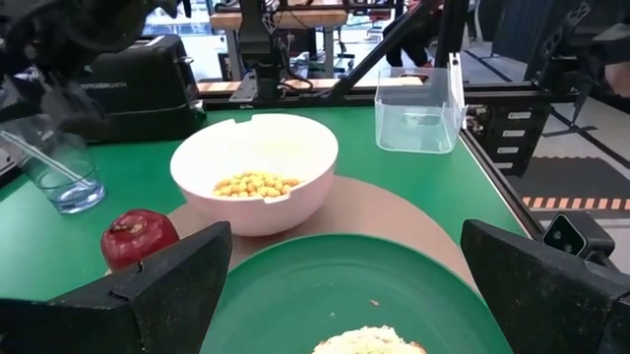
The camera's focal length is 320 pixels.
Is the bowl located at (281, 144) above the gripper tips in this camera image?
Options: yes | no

yes

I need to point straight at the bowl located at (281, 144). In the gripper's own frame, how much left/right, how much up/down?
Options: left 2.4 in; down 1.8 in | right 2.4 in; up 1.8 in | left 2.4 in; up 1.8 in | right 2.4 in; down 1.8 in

left 2.4 in; down 1.8 in

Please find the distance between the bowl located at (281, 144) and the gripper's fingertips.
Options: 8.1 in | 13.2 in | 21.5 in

13.2 in

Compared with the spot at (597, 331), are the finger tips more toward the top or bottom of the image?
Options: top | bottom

top

